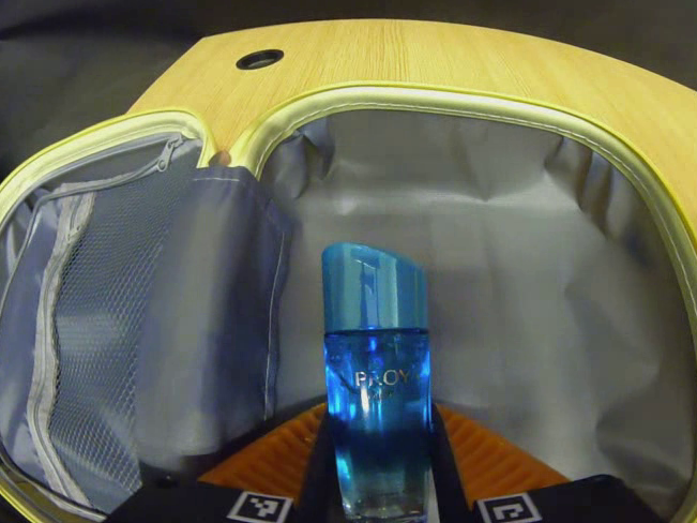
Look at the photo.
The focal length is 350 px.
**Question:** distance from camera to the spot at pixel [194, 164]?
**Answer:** 177 mm

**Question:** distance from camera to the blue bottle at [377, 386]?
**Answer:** 114 mm

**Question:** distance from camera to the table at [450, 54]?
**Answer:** 317 mm

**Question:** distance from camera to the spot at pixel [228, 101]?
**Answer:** 298 mm

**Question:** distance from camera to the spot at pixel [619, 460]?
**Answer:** 107 mm

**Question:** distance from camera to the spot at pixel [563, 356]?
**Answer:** 149 mm

